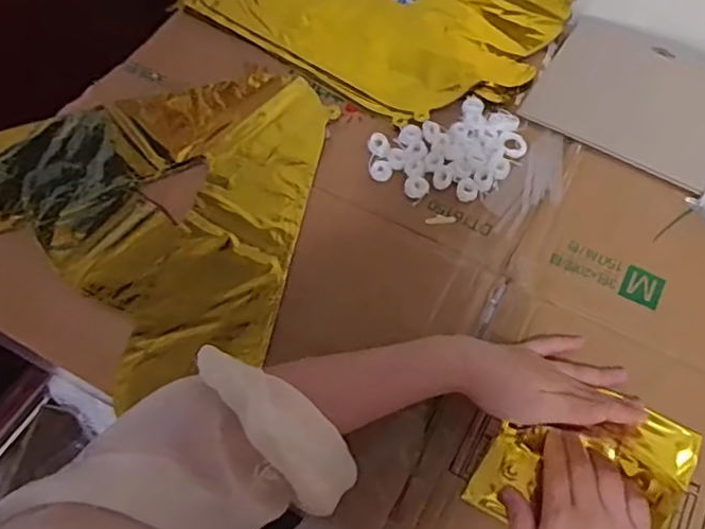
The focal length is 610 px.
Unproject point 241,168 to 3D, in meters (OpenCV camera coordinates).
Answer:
(-0.105, -0.092, 0.591)

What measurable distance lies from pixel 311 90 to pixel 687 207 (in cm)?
38.6

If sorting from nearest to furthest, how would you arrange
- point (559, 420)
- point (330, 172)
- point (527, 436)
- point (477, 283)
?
point (559, 420)
point (527, 436)
point (477, 283)
point (330, 172)

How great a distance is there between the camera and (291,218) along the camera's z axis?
1.868 ft

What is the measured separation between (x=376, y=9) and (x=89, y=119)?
33.0 cm

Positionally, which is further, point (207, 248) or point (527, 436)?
point (207, 248)

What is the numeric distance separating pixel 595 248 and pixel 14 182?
1.801ft

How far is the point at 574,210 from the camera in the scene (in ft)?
1.79

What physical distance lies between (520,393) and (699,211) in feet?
0.87

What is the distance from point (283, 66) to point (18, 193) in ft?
0.94

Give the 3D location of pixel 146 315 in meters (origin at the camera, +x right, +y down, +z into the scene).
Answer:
(-0.175, 0.043, 0.540)

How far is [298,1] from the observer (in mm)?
727

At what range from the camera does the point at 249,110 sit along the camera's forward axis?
62.5 centimetres

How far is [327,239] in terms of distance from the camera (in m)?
0.56

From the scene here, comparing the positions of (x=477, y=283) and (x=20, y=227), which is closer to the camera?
(x=477, y=283)

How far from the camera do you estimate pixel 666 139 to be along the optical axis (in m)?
0.57

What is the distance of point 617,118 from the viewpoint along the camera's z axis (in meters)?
0.59

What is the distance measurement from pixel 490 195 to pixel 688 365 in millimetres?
225

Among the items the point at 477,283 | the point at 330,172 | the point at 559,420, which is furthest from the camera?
the point at 330,172

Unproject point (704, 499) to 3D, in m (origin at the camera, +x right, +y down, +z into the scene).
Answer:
(0.261, 0.175, 0.430)

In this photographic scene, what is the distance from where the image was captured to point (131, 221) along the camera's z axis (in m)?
0.59

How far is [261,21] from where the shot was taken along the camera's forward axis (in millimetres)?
702
